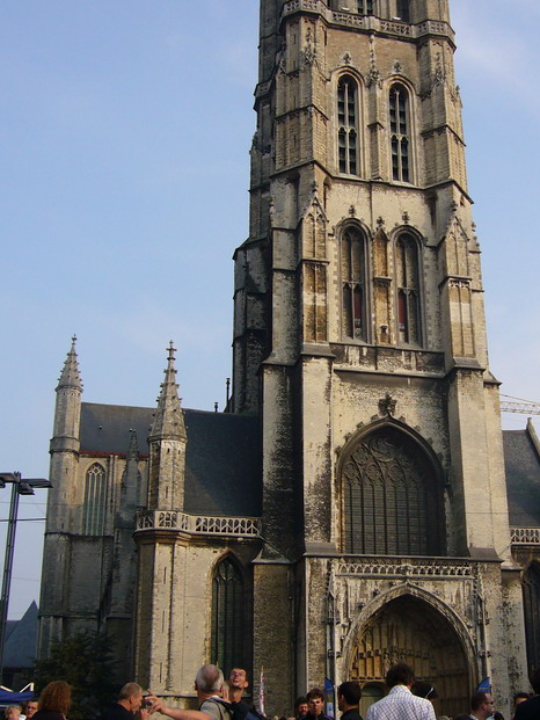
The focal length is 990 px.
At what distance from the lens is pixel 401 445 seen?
3242 cm

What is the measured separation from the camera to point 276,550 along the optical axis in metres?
30.3

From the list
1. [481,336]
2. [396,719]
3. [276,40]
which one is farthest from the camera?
[276,40]

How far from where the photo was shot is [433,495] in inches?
1251

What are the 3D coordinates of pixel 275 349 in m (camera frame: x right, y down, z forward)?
(0.18, -0.34, 32.50)

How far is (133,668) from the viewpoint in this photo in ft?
100

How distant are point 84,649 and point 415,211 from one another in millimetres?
19511

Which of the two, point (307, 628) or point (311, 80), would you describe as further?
point (311, 80)

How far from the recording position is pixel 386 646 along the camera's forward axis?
98.7ft

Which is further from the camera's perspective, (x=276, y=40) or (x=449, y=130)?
(x=276, y=40)

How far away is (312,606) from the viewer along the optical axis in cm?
2830

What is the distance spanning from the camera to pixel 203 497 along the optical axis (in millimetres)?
32092

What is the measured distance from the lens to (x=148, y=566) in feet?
98.4

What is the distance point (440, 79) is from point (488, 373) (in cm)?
1159

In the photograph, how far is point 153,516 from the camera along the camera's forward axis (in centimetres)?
3054

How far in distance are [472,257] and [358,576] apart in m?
12.1

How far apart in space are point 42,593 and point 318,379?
22.4 metres

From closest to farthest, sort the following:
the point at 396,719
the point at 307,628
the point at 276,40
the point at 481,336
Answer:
the point at 396,719, the point at 307,628, the point at 481,336, the point at 276,40

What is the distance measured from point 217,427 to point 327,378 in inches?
218

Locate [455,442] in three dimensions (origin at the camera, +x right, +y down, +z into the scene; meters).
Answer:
(5.96, 2.64, 31.58)

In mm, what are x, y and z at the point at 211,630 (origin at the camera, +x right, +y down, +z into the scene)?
(-1769, 8212, 30359)

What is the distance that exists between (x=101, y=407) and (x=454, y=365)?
95.5ft

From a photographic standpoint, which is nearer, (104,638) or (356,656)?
(356,656)
